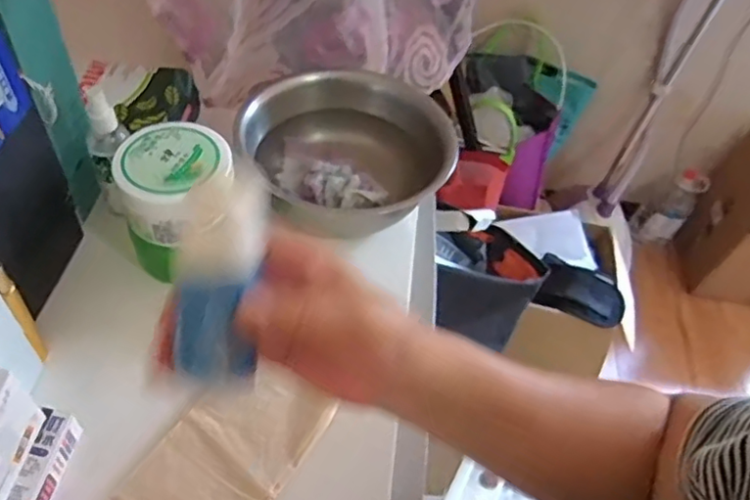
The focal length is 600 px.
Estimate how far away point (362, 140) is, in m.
0.557
